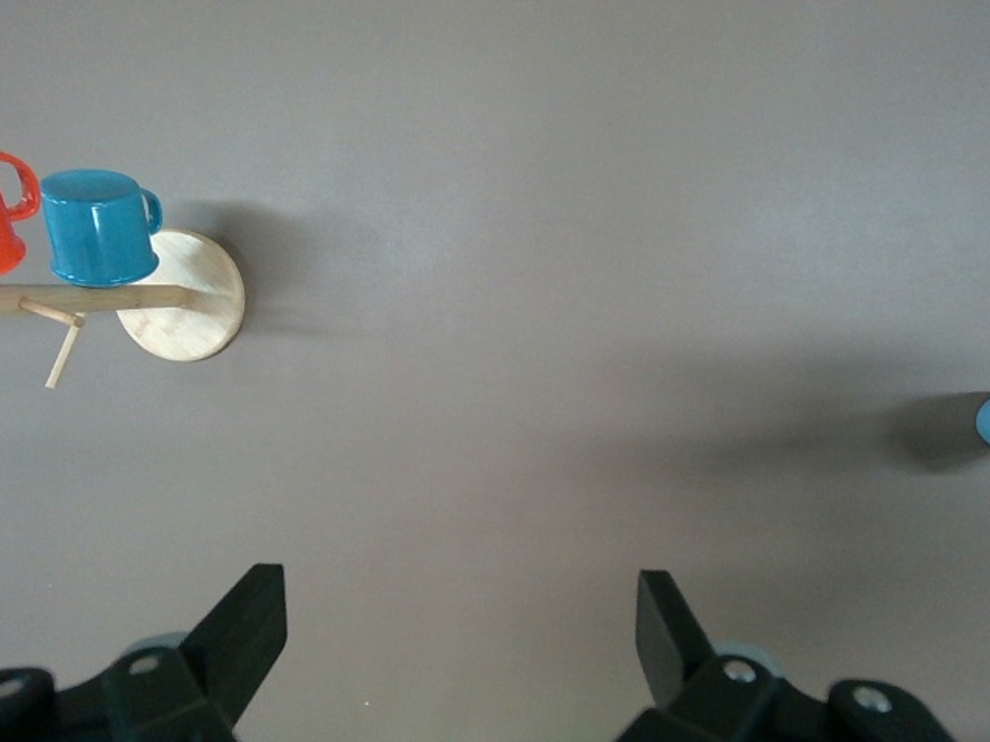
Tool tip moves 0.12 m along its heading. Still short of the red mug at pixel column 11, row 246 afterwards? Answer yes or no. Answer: yes
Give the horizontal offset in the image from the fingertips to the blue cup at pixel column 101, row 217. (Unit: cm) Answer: left 28.4 cm
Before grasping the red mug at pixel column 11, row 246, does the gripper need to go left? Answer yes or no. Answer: yes
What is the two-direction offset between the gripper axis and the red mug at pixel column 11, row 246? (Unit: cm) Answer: left 28.2 cm / up 12.3 cm
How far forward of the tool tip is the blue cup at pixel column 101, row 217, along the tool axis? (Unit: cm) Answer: about 28.9 cm
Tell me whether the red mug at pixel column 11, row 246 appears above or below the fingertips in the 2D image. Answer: above
